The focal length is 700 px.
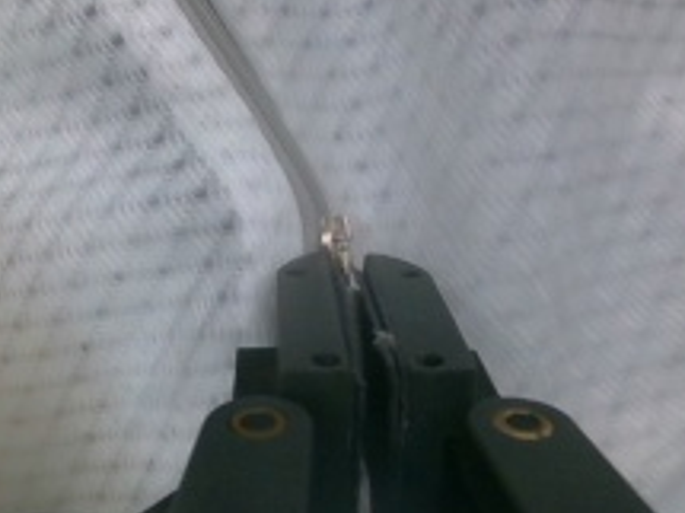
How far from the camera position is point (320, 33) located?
0.422 ft

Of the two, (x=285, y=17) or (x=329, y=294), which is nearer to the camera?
(x=329, y=294)

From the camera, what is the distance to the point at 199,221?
0.111 meters

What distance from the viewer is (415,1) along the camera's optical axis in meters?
0.132

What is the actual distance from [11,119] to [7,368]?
1.63 inches

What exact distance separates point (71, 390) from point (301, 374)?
0.046 metres

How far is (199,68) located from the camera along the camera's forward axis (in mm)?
114

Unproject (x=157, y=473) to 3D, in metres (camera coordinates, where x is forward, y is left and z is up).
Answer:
(0.101, 0.028, -0.032)

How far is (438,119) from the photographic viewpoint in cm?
13.1

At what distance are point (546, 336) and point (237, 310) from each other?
55mm

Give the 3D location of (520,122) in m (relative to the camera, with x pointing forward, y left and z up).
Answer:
(0.129, -0.032, 0.024)

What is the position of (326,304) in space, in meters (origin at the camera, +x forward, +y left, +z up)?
(0.089, 0.002, -0.006)

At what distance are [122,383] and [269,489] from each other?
5.3 centimetres

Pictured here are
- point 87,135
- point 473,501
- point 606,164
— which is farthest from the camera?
point 606,164

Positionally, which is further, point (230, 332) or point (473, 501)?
point (230, 332)

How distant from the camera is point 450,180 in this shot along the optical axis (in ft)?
0.425

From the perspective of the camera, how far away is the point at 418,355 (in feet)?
0.257

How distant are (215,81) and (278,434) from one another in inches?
2.68

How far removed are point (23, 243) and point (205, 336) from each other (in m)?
0.033

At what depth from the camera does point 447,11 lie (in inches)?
5.14

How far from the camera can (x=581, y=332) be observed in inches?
5.02

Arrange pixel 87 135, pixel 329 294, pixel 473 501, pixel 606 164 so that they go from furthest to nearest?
pixel 606 164 → pixel 87 135 → pixel 329 294 → pixel 473 501

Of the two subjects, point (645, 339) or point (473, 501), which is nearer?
point (473, 501)
